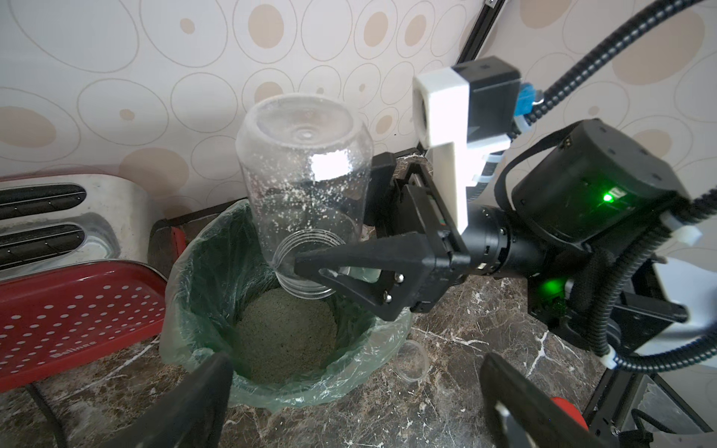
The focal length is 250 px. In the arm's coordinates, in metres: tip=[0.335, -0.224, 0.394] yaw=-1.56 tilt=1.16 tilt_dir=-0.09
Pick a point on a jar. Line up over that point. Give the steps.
Jar: pixel (307, 185)
Where the gripper would land: (320, 404)
Offset right in the image ≈ -0.027 m
Offset up in the image ≈ 0.065 m
Image right, in the arm's axes = (cos(yaw), sin(yaw)) = (cos(-1.56), sin(-1.56)) = (0.011, -1.000)
Image up, in the arm's axes = (-sin(yaw), cos(yaw)) = (1.000, 0.011)
Move = offset right × image right + offset up × image up = -0.027 × (0.011, -1.000) + 0.065 × (1.000, 0.011) = (0.065, 0.028) m
New position = tip + move = (0.335, -0.224) + (0.065, 0.028) = (0.400, -0.196) m
Length of the move = √(0.065² + 0.028²) = 0.071 m
Lined up before the move (within 0.02 m)? 0.071 ≥ 0.02, so no
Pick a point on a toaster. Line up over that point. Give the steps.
Toaster: pixel (58, 217)
Where the gripper would land: (320, 404)
Offset right in the image ≈ -0.311 m
Offset up in the image ≈ 0.167 m
Image right, in the arm's axes = (cos(yaw), sin(yaw)) = (cos(-1.56), sin(-1.56)) = (0.011, -1.000)
Image up, in the arm's axes = (-sin(yaw), cos(yaw)) = (1.000, 0.011)
Move = offset right × image right + offset up × image up = -0.311 × (0.011, -1.000) + 0.167 × (1.000, 0.011) = (0.164, 0.313) m
New position = tip + move = (0.335, -0.224) + (0.164, 0.313) = (0.499, 0.089) m
Length of the move = √(0.164² + 0.313²) = 0.353 m
Lined up before the move (within 0.02 m)? 0.353 ≥ 0.02, so no
